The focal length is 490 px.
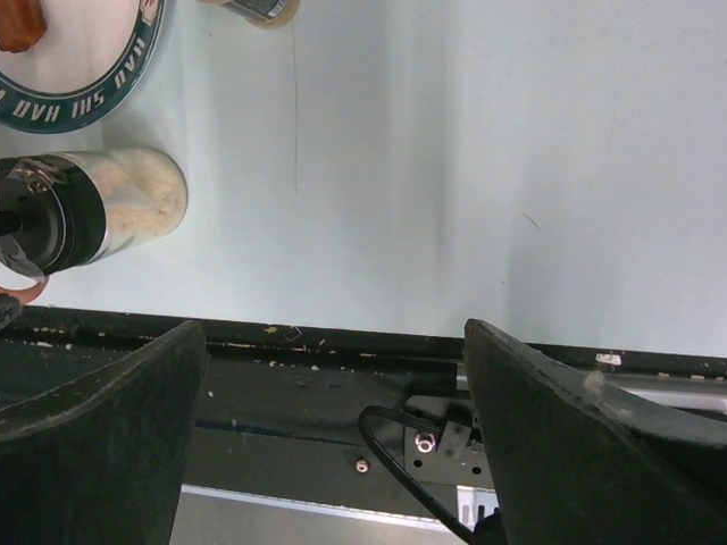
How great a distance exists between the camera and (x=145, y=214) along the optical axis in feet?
0.966

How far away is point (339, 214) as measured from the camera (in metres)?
0.320

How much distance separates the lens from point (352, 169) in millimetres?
310

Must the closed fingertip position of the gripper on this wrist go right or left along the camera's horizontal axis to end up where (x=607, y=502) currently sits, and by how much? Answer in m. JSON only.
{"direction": "right", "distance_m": 0.045}

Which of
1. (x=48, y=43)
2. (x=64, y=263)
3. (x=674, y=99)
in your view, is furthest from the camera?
(x=48, y=43)

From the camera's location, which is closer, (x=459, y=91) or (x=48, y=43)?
(x=459, y=91)

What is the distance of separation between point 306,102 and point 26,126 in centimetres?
19.3

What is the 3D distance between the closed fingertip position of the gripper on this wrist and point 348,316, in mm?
190

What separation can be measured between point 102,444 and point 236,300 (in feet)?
0.903

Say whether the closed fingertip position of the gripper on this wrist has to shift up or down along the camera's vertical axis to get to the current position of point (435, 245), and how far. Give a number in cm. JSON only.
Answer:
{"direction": "up", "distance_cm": 3.5}

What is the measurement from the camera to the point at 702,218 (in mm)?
282

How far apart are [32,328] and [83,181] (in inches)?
9.59

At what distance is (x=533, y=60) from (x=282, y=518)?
1.235ft

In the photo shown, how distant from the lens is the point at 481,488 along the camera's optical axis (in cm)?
35.1

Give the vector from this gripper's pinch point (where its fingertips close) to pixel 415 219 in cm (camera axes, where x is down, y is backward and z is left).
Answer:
(-5.1, -16.3, -4.1)

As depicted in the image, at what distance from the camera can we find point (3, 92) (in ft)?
1.058

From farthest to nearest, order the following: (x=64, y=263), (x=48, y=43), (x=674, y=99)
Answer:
(x=48, y=43) → (x=674, y=99) → (x=64, y=263)

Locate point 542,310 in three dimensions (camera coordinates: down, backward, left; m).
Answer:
(0.024, -0.314, -0.112)

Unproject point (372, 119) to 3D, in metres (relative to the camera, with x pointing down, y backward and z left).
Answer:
(-0.093, -0.299, -0.005)

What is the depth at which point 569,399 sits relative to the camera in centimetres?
8.8

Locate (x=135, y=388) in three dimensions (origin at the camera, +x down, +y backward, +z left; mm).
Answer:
(23, -95, 46)

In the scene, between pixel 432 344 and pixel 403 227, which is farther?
pixel 432 344

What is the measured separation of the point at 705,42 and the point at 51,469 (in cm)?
32.7

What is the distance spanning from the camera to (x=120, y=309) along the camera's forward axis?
37.3 cm

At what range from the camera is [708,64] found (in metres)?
0.262

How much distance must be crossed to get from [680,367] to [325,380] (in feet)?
0.755
